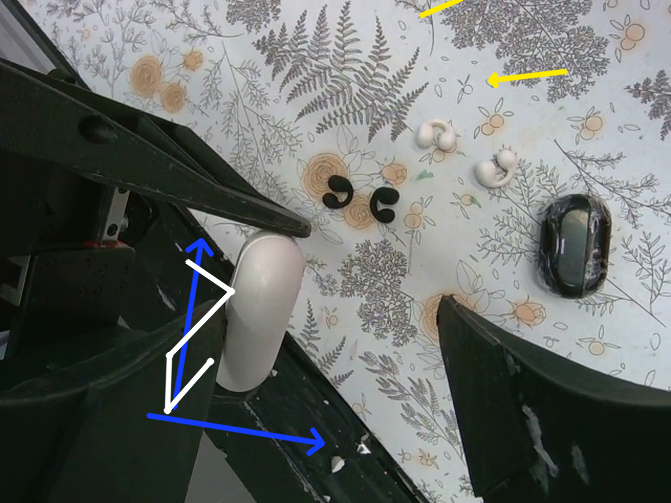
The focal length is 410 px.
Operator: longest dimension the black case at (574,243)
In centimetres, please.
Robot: 6.6 cm
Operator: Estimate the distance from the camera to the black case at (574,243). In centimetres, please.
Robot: 25.4 cm
